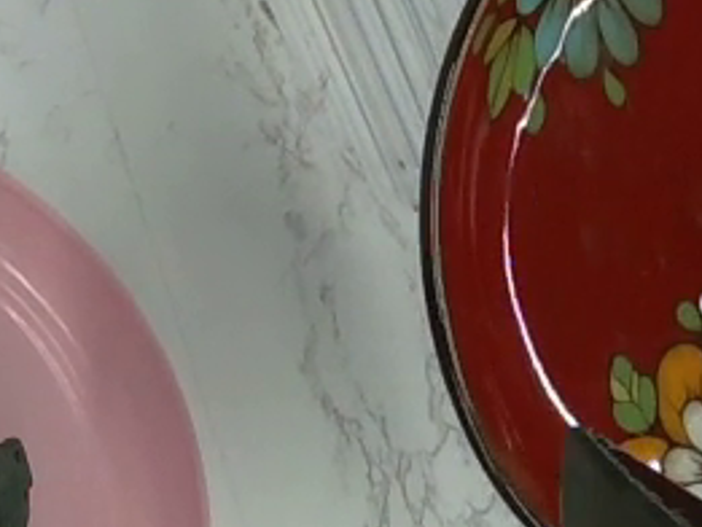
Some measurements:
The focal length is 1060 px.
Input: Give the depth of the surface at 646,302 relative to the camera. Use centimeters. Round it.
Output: about 23 cm
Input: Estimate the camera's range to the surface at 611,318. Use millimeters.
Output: about 219 mm
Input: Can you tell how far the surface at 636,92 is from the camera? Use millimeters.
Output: about 221 mm
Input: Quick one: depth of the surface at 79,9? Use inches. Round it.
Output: about 15 in
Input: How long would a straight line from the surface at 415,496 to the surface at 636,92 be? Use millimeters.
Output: about 241 mm
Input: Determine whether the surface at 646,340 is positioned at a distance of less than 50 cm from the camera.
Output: yes
